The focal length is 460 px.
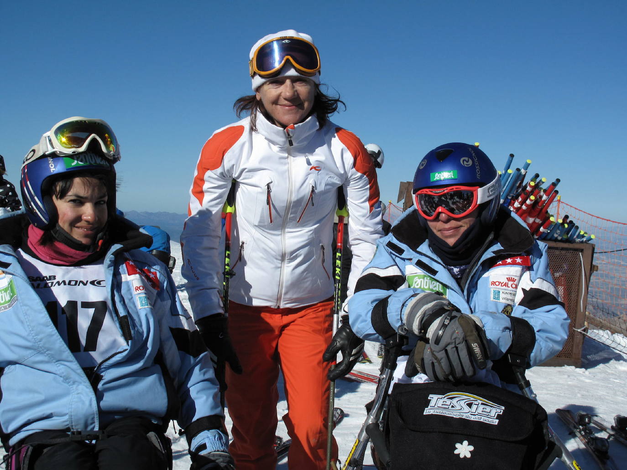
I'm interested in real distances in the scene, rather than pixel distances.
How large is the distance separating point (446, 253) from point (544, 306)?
506 millimetres

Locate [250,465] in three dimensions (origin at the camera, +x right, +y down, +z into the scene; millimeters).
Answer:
(-376, 1384, 2785)

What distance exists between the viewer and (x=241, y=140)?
265 centimetres

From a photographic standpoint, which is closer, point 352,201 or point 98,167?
point 98,167

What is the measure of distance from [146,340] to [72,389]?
0.32 metres

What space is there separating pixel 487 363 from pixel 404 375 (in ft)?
1.83

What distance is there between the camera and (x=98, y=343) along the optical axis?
1899mm

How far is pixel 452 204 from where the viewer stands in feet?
7.55

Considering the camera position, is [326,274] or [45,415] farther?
[326,274]

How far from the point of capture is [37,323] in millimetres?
1776

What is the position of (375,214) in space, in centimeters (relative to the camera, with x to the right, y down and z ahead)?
(38, -12, 289)

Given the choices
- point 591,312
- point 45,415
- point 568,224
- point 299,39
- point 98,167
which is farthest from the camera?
point 591,312

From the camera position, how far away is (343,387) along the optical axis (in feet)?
16.7

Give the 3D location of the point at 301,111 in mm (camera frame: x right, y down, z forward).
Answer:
(-70, -720, 2695)

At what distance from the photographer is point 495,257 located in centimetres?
227

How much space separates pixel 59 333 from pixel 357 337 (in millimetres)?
1398

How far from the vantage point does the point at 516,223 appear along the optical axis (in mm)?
2291

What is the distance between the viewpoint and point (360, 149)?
2812 mm

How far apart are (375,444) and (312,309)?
1.05m

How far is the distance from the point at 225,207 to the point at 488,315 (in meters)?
1.62

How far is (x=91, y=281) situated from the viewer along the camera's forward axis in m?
2.00

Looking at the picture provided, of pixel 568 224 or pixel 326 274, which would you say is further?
pixel 568 224

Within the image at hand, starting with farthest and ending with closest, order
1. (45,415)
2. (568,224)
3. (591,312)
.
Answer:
(591,312) > (568,224) > (45,415)
